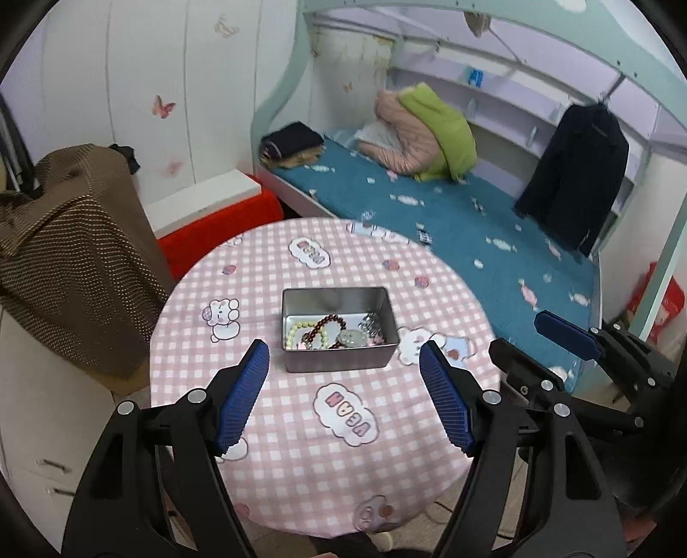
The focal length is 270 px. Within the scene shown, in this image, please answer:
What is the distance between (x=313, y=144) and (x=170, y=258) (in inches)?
38.12

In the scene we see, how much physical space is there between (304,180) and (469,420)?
1314mm

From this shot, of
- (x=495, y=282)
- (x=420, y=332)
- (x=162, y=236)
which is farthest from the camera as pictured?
(x=162, y=236)

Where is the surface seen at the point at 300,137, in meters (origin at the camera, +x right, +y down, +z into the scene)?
(-0.236, -0.779, 1.299)

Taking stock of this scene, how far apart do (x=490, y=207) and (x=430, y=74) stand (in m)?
1.05

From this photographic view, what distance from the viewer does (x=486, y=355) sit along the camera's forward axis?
376 mm

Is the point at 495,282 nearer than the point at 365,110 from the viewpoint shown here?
Yes

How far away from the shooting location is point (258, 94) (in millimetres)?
1152

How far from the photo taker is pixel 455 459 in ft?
0.87

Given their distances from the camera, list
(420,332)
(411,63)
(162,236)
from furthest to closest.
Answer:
(411,63) → (162,236) → (420,332)

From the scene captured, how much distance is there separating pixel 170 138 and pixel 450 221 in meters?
1.45

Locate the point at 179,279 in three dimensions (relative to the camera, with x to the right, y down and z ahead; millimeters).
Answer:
(-795, 3, 1111)

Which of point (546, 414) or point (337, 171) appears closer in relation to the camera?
point (546, 414)

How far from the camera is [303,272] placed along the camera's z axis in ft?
1.51

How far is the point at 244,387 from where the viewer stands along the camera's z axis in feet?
0.30

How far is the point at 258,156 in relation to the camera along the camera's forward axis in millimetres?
1382

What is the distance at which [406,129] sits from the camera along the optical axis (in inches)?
50.09

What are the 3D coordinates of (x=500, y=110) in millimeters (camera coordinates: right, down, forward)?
(1008, -1078, 1214)

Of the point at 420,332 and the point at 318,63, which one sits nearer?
the point at 420,332

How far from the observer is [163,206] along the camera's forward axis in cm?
109.7

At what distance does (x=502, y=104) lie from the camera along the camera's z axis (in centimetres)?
118.4

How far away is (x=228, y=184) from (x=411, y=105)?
1097mm

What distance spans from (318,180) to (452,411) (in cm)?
130.1
